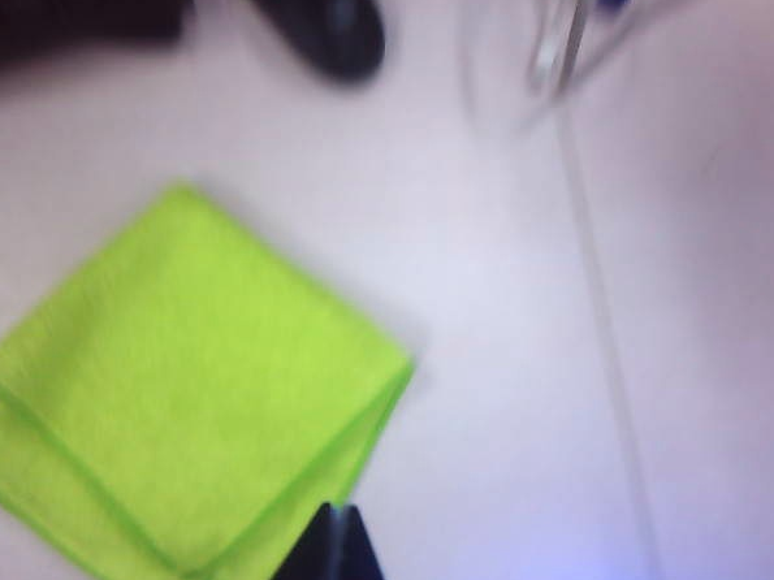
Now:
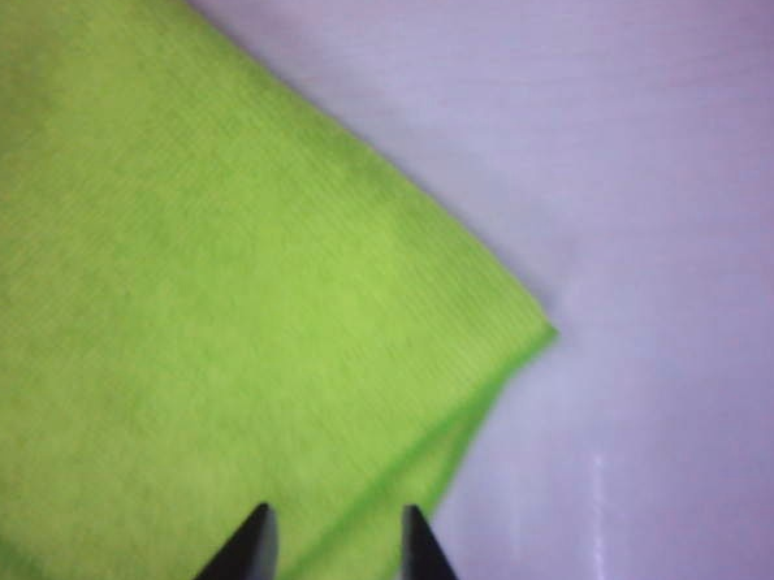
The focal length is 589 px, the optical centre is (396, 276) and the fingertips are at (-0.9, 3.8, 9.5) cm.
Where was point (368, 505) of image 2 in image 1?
[318, 470]
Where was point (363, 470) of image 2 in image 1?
[313, 443]
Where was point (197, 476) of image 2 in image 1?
[219, 451]
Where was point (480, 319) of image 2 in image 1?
[374, 358]
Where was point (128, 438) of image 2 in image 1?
[183, 428]
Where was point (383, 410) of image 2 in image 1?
[324, 410]
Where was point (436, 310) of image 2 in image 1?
[351, 355]
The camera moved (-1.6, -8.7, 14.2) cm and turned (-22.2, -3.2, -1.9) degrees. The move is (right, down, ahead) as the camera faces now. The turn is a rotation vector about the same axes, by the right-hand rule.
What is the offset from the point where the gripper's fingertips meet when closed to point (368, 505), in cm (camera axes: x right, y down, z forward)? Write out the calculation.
Match in image 1: (318, 470)
Lens distortion: small
Corrected for the turn = (318, 470) rotated by (22.2, 3.2, 1.9) degrees = (352, 233)
Shift in y = 233 - 505 = -272 px
Pixels from centre = 233 - 276 = -43 px
Depth = (focal length * move down - pixels from centre * move ahead) / shift = (589 * (-8.7) - (-43) * 14.2) / (-272) = (-5124.3 - (-610.6)) / (-272) = -4513.7 / (-272) = 16.6 cm
Right of the camera = (x - centre x) * depth / focal length = (368 - 396) * 16.6 / 589 = -0.8 cm
Down from the camera = (y - centre y) * depth / focal length = (505 - 276) * 16.6 / 589 = 6.5 cm
From the fingertips = (right, down, depth) - fingertips = (-0.8, 6.5, 16.6) - (-0.9, 3.8, 9.5) = (0.1, 2.7, 7.1) cm
Between the fingers? no
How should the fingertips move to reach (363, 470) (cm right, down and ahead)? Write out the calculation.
Match in image 1: (313, 443)
Lens distortion: small
Corrected for the turn = (313, 443) rotated by (22.2, 3.2, 1.9) degrees = (347, 208)
Shift in y = 208 - 470 = -262 px
Pixels from centre = 208 - 276 = -68 px
Depth = (focal length * move down - pixels from centre * move ahead) / shift = (589 * (-8.7) - (-68) * 14.2) / (-262) = (-5124.3 - (-965.6)) / (-262) = -4158.7 / (-262) = 15.9 cm
Right of the camera = (x - centre x) * depth / focal length = (363 - 396) * 15.9 / 589 = -0.9 cm
Down from the camera = (y - centre y) * depth / focal length = (470 - 276) * 15.9 / 589 = 5.2 cm
From the fingertips = (right, down, depth) - fingertips = (-0.9, 5.2, 15.9) - (-0.9, 3.8, 9.5) = (0.0, 1.4, 6.4) cm
Between the fingers? no
